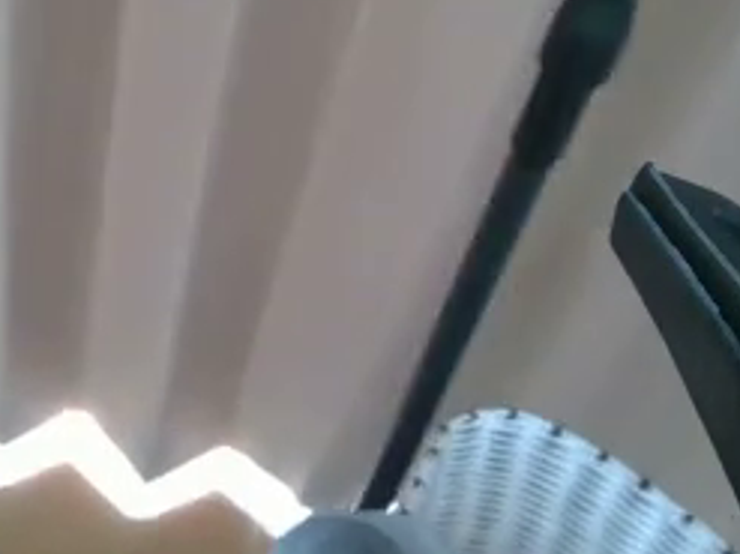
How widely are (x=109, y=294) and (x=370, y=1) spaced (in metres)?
0.401

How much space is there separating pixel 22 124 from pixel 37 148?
0.027 meters

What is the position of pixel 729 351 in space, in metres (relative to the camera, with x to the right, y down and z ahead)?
(0.053, 0.011, 0.156)

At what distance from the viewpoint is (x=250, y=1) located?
76.4cm

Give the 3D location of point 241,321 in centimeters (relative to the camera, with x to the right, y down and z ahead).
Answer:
(-13.0, 4.6, 97.0)

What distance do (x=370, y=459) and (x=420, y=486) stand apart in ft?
0.909

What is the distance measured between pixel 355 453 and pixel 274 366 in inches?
5.55

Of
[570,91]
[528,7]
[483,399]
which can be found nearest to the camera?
[570,91]

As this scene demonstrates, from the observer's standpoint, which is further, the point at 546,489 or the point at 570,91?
the point at 546,489

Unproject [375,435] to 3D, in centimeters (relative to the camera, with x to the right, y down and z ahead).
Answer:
(0.3, 16.7, 104.1)

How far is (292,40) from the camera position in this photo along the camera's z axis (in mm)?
781

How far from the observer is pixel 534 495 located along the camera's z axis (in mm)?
787

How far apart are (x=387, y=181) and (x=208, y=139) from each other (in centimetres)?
16.1

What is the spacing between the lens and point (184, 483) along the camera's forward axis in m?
1.112

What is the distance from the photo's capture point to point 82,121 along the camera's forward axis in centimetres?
84.1

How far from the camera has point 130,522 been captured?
1061mm

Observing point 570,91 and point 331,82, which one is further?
point 331,82

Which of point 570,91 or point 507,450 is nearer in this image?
point 570,91

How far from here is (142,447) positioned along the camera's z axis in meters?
1.078

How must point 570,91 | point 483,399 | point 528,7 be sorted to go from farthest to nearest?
1. point 483,399
2. point 528,7
3. point 570,91

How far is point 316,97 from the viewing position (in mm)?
812

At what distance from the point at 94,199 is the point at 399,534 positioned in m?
0.521

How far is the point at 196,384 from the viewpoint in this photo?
1027 millimetres
